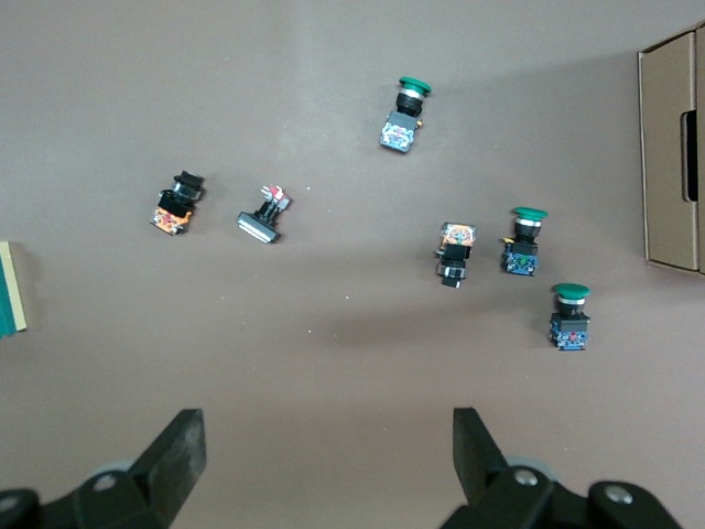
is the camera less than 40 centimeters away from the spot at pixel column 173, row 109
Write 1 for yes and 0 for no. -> 0
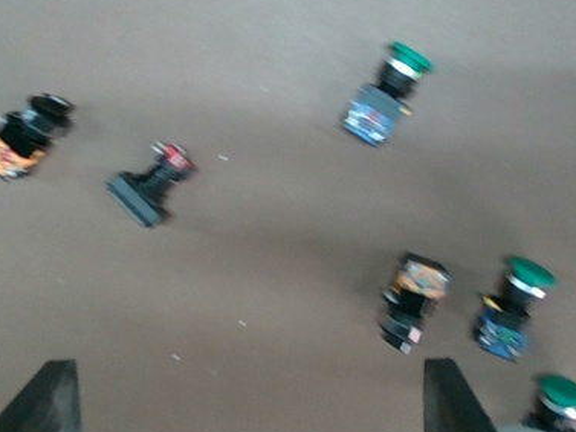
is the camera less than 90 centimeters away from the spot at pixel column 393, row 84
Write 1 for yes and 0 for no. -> 1
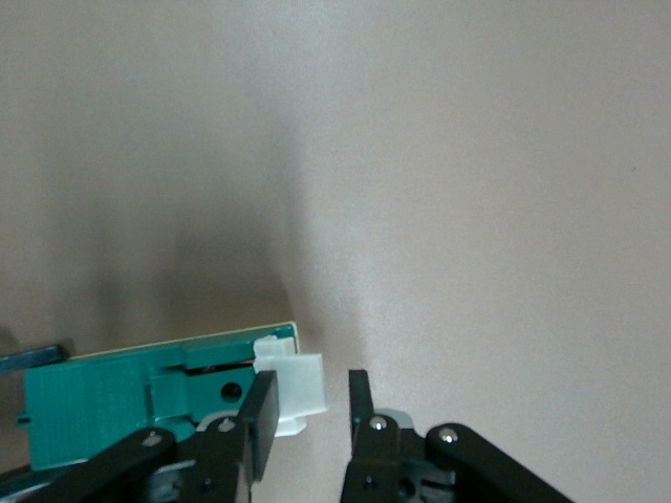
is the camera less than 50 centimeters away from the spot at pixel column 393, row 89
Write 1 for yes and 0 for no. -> 1
